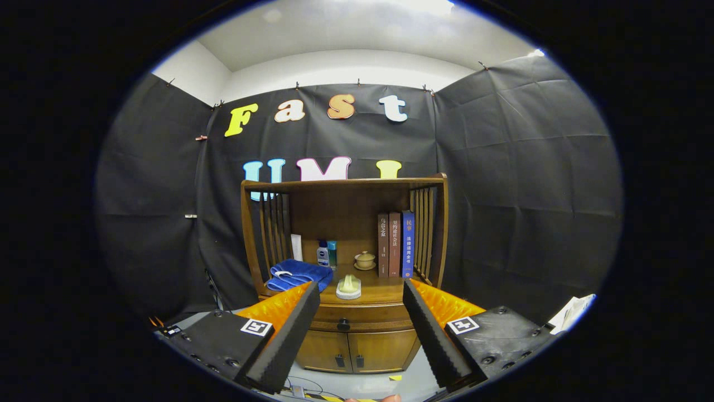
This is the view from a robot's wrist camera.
Depth order question: does the small blue-and-white bottle at [323, 254] come after pixel [403, 274] going away from the camera?
yes
Tell me if the countertop at [379, 290] is beyond 20 centimeters from the camera.
yes
40 centimeters — is pixel [466, 154] closer than that to the camera?
no
